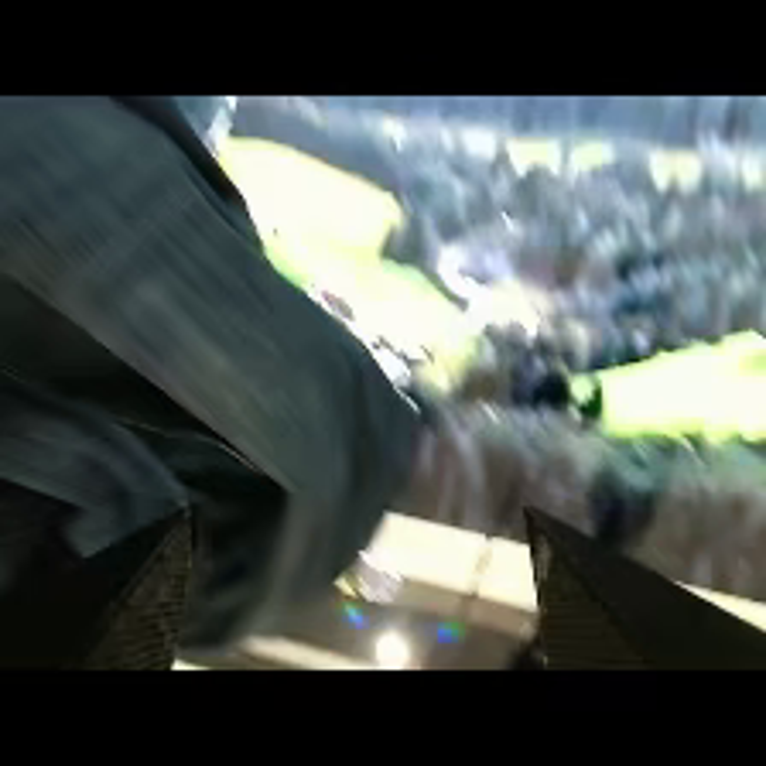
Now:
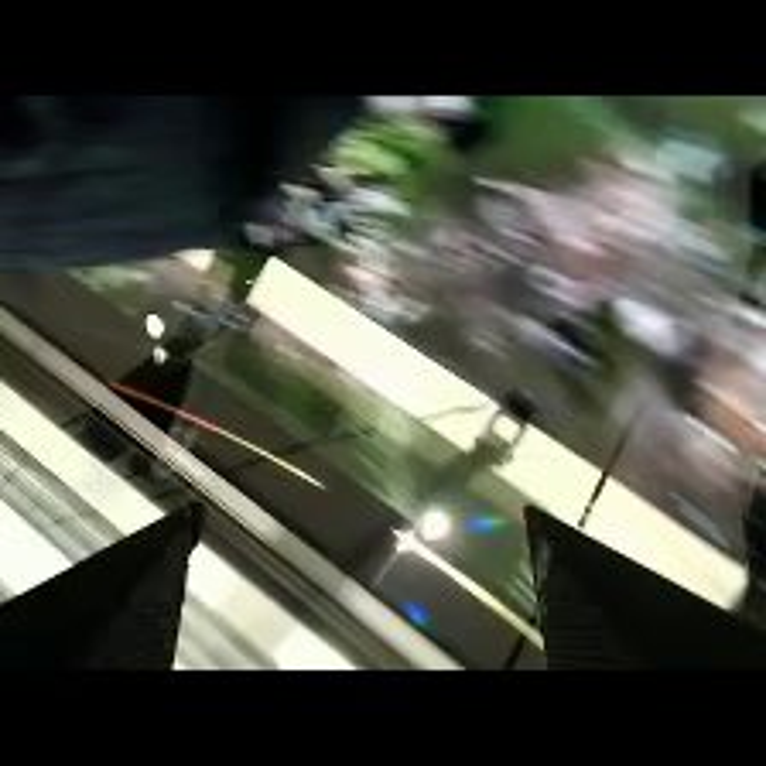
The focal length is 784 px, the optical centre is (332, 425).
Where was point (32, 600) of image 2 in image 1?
on the gripper
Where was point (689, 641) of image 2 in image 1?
on the gripper
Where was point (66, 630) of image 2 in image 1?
on the gripper
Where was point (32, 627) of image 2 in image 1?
on the gripper
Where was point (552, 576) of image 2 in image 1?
on the gripper
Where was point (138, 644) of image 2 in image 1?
on the gripper
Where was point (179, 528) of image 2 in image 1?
on the gripper
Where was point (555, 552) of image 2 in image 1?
on the gripper
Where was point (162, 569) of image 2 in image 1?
on the gripper
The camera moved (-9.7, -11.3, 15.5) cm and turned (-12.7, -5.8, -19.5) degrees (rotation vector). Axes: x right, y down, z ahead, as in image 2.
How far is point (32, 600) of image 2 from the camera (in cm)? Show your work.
Match in image 1: it moves with the camera, so can't triangulate
Estimated depth ≈ 11.8 cm
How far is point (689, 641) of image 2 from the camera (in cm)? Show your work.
Match in image 1: it moves with the camera, so can't triangulate
Estimated depth ≈ 10.7 cm
